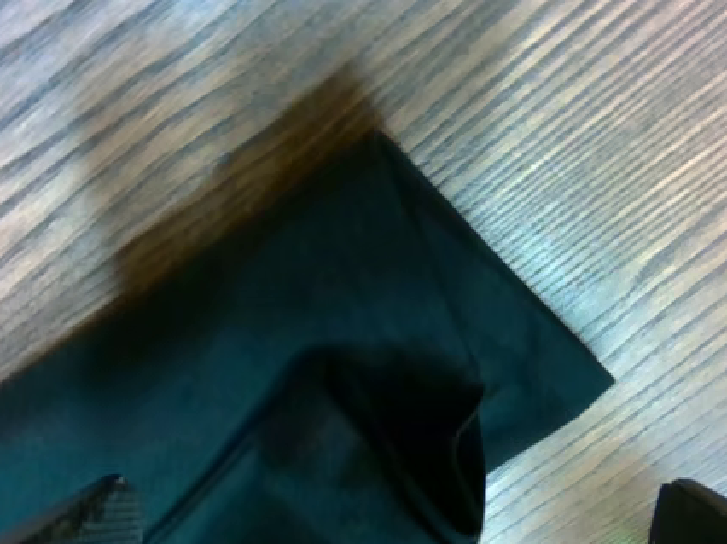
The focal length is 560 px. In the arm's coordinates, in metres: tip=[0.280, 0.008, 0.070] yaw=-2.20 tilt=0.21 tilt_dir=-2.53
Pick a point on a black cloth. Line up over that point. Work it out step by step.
Black cloth: pixel (326, 376)
Spot straight below the gripper: (346, 308)
Error right in the picture ≈ -0.007 m
Error up in the picture ≈ -0.023 m
Picture right, in the arm's axes = (cos(yaw), sin(yaw)) = (cos(-2.20), sin(-2.20)) = (-0.589, -0.808)
Picture up, in the arm's axes = (-sin(yaw), cos(yaw)) = (0.808, -0.589)
Move = error right × picture right + error up × picture up = -0.007 × (-0.589, -0.808) + (-0.023) × (0.808, -0.589) = (-0.014, 0.019) m
Goal = tip + move = (0.280, 0.008) + (-0.014, 0.019) = (0.266, 0.027) m
Length of the move = √((-0.014)² + 0.019²) = 0.024 m
Lined up before moving (within 0.02 m)? 0.024 ≥ 0.02, so no
